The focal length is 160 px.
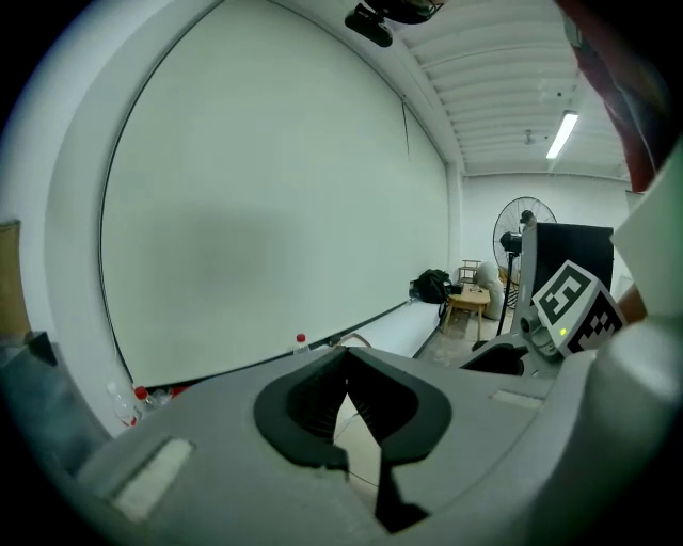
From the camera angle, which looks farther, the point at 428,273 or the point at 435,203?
the point at 435,203

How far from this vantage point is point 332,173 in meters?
0.686

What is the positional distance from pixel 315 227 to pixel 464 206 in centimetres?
388.1

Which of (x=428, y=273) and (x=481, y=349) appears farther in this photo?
(x=428, y=273)

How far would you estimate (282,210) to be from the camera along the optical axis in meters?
0.548

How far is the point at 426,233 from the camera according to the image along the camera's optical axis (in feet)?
5.273

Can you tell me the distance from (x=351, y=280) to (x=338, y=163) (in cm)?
60.2

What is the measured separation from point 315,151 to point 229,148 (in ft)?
1.170

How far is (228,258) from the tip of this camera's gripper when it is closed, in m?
0.500

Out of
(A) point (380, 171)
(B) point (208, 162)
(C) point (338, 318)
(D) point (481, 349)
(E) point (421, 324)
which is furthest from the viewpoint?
(E) point (421, 324)

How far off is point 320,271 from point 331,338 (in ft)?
1.266

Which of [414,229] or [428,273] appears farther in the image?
[428,273]

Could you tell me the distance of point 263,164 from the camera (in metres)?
0.474

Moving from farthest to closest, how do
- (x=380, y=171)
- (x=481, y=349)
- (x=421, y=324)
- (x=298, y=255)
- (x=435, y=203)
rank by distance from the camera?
(x=435, y=203), (x=421, y=324), (x=380, y=171), (x=298, y=255), (x=481, y=349)

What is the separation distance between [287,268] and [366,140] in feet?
3.016

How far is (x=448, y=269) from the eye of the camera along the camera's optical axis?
247.7cm

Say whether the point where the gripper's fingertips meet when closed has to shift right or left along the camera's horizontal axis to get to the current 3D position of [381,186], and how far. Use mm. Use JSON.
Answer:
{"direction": "right", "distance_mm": 248}

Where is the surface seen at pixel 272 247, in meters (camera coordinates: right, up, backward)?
(-0.247, 0.084, -0.540)

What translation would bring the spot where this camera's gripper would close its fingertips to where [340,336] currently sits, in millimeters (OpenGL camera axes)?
(-17, -319, -772)

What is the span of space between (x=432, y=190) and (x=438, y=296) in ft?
4.352

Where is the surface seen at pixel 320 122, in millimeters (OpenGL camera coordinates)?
(-104, 718, -603)

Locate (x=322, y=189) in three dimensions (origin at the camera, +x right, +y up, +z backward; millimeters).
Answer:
(-87, 364, -661)

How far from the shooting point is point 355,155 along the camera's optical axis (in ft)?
2.569

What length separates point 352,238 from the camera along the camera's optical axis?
819 millimetres

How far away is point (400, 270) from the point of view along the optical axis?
1.222 metres

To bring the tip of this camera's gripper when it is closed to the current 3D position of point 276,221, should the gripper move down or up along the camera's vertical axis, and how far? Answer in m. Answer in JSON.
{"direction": "up", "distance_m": 0.234}

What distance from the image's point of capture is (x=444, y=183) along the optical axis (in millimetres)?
2254
